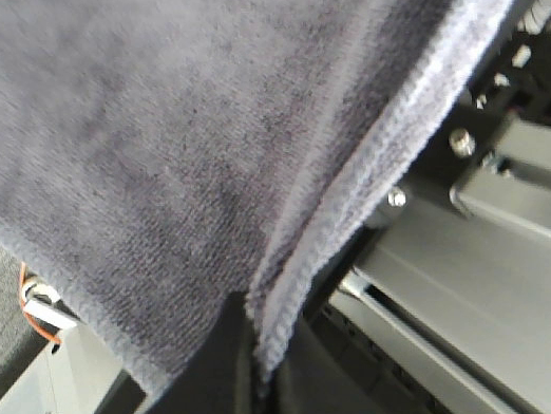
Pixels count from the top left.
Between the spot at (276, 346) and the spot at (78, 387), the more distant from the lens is the spot at (78, 387).
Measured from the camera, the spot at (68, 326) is 0.985 m away.
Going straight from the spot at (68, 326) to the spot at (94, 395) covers 0.244 m.
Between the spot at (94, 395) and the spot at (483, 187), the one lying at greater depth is the spot at (94, 395).
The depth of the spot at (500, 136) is 0.228 m.
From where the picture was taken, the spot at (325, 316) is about 0.370 m away.
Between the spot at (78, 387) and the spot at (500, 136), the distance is 0.782 m.
